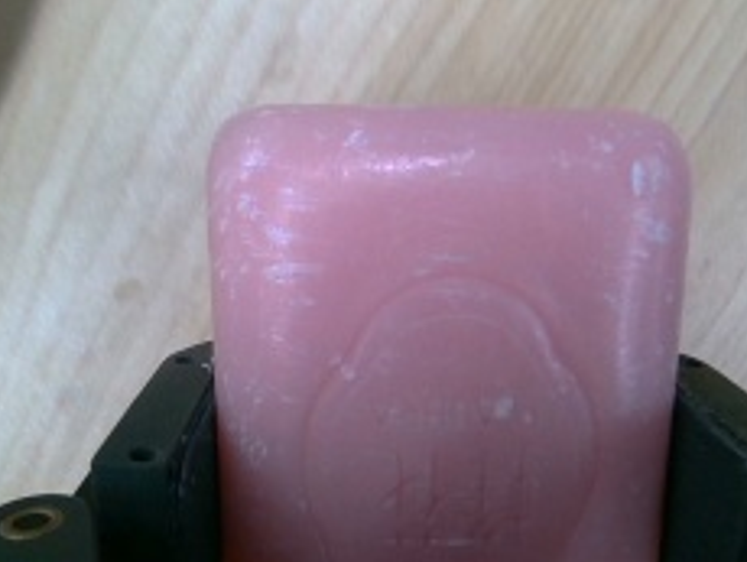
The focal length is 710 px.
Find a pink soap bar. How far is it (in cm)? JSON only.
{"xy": [449, 245], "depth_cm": 6.3}
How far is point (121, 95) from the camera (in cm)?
11.3
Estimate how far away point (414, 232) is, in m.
0.063
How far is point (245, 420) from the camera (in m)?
0.068
